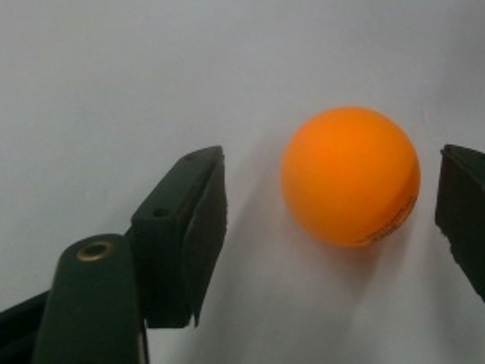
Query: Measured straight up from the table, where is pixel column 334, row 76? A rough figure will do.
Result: Approximately 0 millimeters.
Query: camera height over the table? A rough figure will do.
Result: Approximately 119 millimeters.
